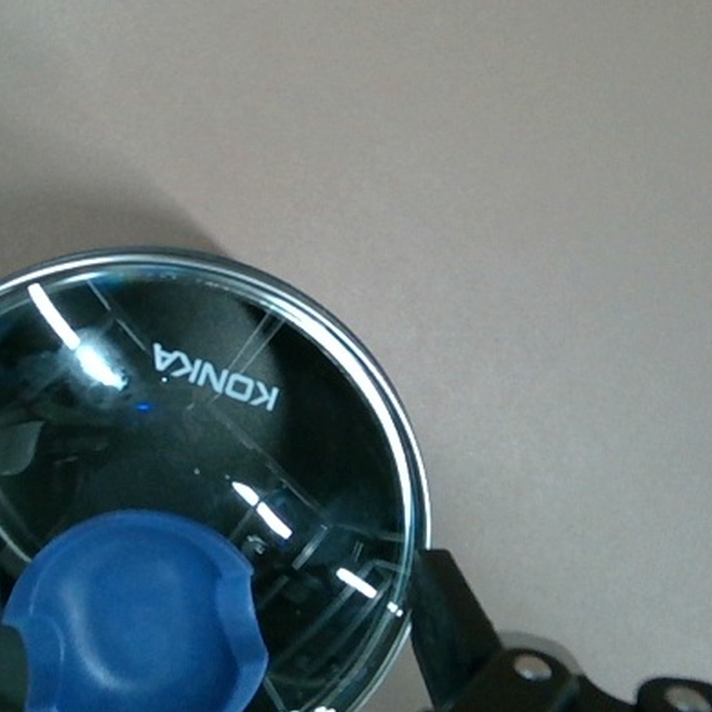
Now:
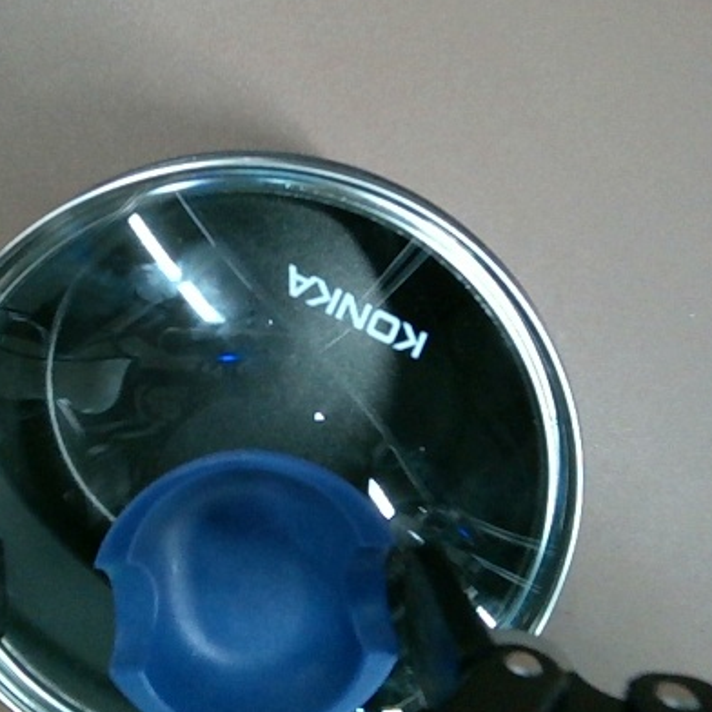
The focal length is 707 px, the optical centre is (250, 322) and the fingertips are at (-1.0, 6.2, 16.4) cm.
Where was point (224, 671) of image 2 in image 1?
[127, 697]
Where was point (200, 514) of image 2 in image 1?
[92, 568]
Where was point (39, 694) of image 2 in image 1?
out of view
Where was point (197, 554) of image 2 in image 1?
[93, 602]
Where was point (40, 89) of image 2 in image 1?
out of view
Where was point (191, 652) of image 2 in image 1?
[97, 686]
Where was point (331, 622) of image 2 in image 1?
[212, 646]
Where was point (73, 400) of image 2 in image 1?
out of view
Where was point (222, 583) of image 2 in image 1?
[118, 624]
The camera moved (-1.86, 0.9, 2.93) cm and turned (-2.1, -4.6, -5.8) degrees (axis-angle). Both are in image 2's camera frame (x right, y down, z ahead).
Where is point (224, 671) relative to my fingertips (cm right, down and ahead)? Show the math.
In image 1: (127, 697)
Lens distortion: small
With the camera's turn undone = (127, 697) rotated by (2.1, 4.6, 5.8) degrees = (152, 649)
Disparity in x = 152 - 224 = -72 px
Pixels from centre = 152 - 250 = -98 px
Depth = (focal length * move right - pixels from centre * move ahead) / disparity = (707 * (-1.86) - (-98) * 2.93) / (-72) = (-1315.02 - (-287.14)) / (-72) = -1027.88 / (-72) = 14.3 cm
Right of the camera = (x - centre x) * depth / focal length = (224 - 250) * 14.3 / 707 = -0.5 cm
Down from the camera = (y - centre y) * depth / focal length = (671 - 322) * 14.3 / 707 = 7.1 cm
Offset = (right, down, depth) - fingertips = (-0.5, 7.1, 14.3) - (-1.0, 6.2, 16.4) = (0.5, 0.9, -2.1) cm
If I closed now, would that point be between the fingertips? yes
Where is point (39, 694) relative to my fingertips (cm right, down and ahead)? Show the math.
In image 1: out of view, so can't triangulate
Depth by eye ≈ 18.6 cm
Right of the camera = (x - centre x) * depth / focal length = (39 - 250) * 18.6 / 707 = -5.6 cm
Down from the camera = (y - centre y) * depth / focal length = (694 - 322) * 18.6 / 707 = 9.8 cm
Offset = (right, down, depth) - fingertips = (-5.6, 9.8, 18.6) - (-1.0, 6.2, 16.4) = (-4.6, 3.6, 2.2) cm
If I closed now, would that point be between the fingertips? no
